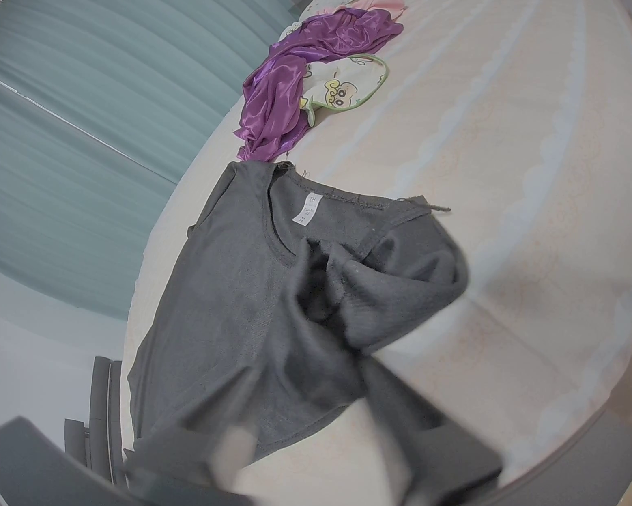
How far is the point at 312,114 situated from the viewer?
22.7 cm

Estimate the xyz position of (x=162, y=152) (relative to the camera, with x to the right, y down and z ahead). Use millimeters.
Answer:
(-1061, -697, 1160)

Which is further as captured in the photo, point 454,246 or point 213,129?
point 213,129

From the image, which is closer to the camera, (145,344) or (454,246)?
(454,246)

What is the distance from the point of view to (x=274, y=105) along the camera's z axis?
0.744ft

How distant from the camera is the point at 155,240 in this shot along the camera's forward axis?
2.706 feet

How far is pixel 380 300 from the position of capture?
0.314 feet

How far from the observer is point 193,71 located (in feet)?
3.178

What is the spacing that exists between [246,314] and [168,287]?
27.1cm

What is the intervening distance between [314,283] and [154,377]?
0.361m

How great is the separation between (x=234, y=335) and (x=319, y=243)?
110 millimetres

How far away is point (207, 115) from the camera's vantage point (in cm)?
117.9

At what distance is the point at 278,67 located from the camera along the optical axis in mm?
201

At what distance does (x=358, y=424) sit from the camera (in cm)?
8.9

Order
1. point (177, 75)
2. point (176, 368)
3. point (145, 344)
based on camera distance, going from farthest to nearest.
point (177, 75), point (145, 344), point (176, 368)

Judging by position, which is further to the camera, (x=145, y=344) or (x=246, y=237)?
(x=145, y=344)

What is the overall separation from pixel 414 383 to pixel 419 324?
1.11 inches

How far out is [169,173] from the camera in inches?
49.56

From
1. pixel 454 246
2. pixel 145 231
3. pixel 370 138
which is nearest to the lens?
pixel 454 246

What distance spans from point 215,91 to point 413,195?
1.618 meters

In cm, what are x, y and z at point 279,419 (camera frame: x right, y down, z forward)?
(-2.2, 10.5, 11.1)

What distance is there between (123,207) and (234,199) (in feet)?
5.451

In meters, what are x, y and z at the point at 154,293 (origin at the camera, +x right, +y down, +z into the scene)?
(-0.431, 0.110, 0.470)
